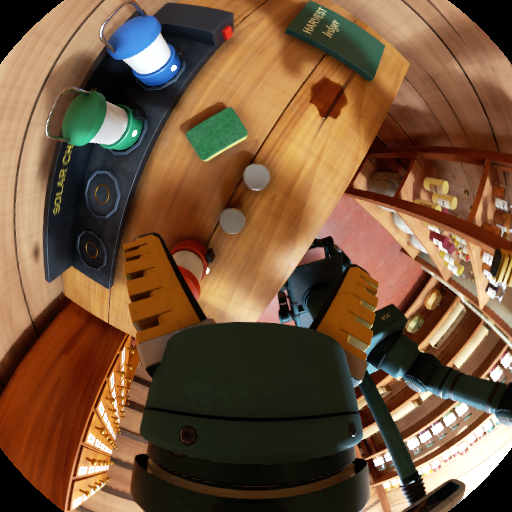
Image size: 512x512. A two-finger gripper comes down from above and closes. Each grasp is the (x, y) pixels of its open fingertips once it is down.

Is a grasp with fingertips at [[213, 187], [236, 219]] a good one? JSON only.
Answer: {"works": false, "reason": "finger_hits_object"}

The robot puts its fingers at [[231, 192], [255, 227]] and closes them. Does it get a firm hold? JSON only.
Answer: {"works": false, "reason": "slips"}

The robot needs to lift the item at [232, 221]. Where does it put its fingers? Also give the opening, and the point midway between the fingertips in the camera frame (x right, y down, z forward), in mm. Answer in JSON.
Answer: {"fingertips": [[215, 215], [249, 219]], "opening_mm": 68, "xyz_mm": [-45, -74, 364]}

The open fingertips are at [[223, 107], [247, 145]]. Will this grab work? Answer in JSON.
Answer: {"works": true}

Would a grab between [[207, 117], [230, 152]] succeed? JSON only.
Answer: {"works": true}

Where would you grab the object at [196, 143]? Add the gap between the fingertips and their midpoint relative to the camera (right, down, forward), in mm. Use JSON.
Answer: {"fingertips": [[206, 117], [229, 154]], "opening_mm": 88, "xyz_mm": [-70, -220, 300]}

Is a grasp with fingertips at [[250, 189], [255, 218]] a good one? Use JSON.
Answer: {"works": false, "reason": "finger_hits_object"}

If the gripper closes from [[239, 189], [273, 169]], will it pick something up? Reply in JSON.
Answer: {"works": true}

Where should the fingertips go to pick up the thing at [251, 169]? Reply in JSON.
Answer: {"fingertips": [[253, 194], [256, 159]]}

